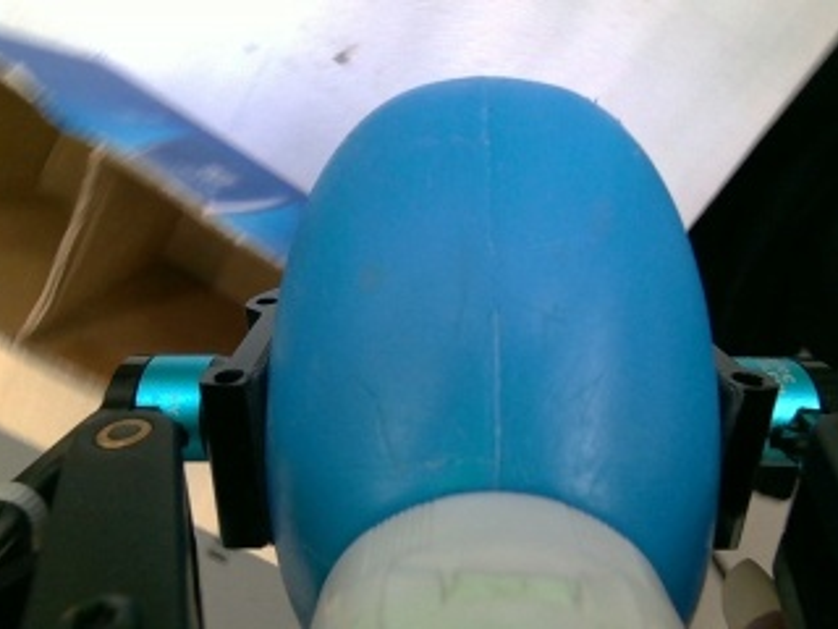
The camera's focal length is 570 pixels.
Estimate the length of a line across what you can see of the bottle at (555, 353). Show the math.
True size ≈ 5.8 cm
Edges: (273, 353), (713, 353)
Apparent size = 713 - 273 = 440 px
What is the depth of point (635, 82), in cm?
36.6
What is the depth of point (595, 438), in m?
0.07
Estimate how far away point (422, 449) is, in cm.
6.4
